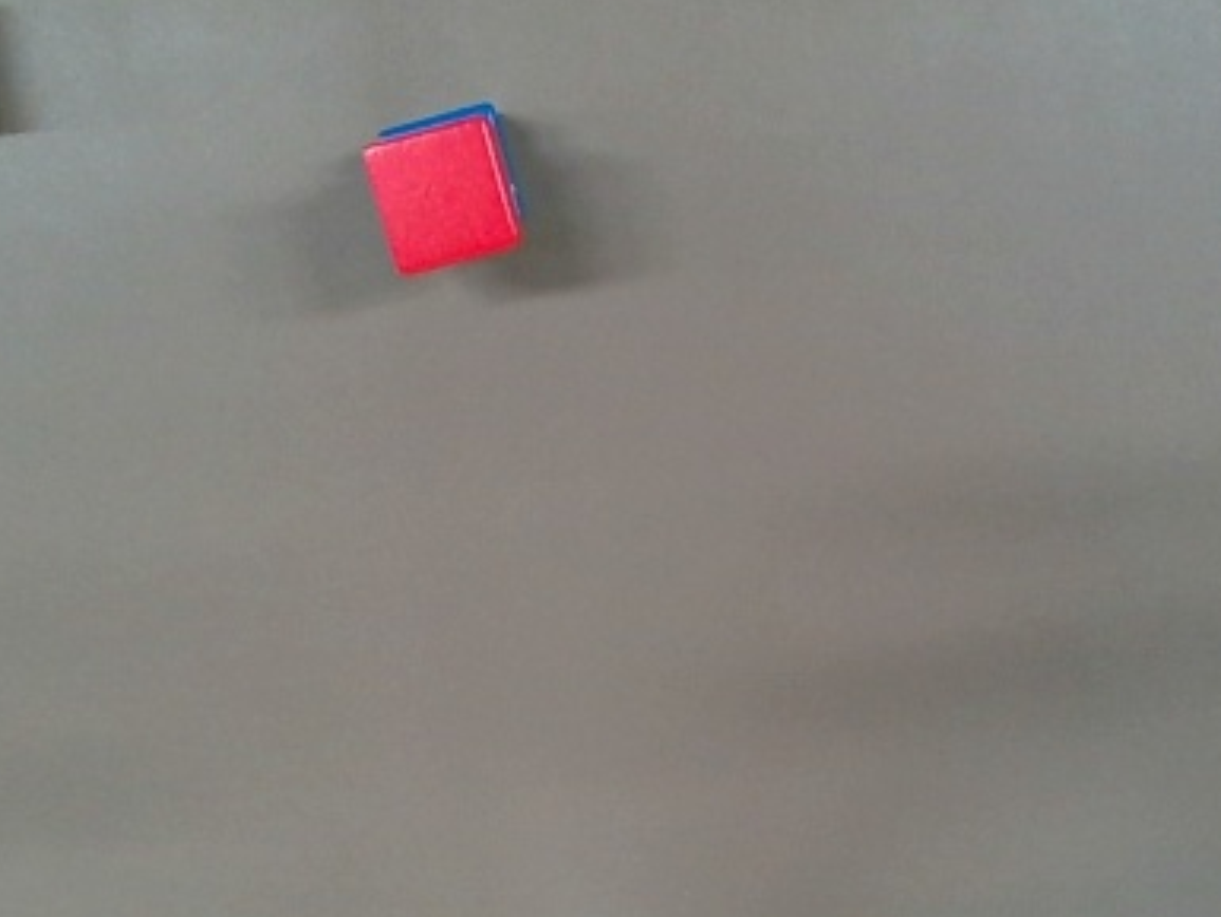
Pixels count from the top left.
**How far back from the lens is the red block at <445, 201>, in cm? Number only.**
48.7

**I need the width of the red block at <445, 201>. (Unit: cm) Number only.**
5.7

